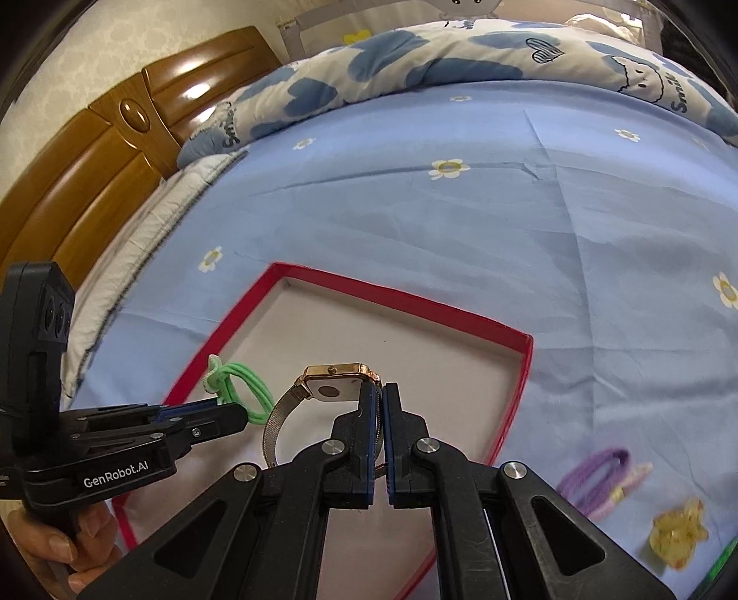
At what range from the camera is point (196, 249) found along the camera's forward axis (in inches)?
14.62

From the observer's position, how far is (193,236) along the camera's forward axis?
1.352 ft

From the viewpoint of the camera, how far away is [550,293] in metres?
0.160

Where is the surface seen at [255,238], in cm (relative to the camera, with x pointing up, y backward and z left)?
(9.5, -31.5, 14.4)

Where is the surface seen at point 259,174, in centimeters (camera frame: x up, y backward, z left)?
(26.9, -45.6, 21.7)

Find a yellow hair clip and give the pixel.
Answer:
[678, 530]

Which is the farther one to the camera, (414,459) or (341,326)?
(341,326)

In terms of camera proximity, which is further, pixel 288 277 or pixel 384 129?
pixel 384 129

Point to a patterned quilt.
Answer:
(415, 64)

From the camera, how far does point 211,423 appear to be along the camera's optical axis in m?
0.140

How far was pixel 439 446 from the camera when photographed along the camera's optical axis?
3.05 inches

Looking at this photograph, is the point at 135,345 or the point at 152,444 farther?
the point at 135,345

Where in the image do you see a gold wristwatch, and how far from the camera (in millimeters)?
[336, 383], 126 millimeters

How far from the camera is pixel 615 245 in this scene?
0.157m

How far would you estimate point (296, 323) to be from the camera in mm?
215

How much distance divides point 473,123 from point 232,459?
48.5 cm

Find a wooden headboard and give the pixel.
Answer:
(92, 156)

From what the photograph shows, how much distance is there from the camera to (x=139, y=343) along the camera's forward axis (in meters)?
0.286

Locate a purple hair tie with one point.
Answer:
[599, 475]

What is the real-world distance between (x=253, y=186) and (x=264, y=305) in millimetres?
316

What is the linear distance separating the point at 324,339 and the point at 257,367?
0.194 ft

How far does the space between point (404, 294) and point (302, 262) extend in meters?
0.129
